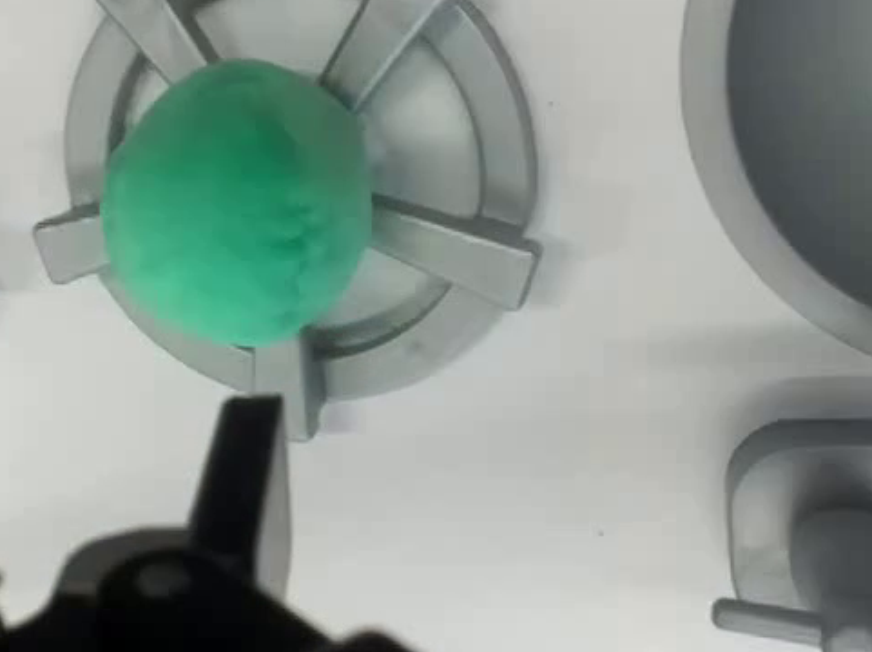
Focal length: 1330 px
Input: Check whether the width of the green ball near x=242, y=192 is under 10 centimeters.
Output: yes
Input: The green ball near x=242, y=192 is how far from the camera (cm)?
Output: approx. 30.7 centimeters
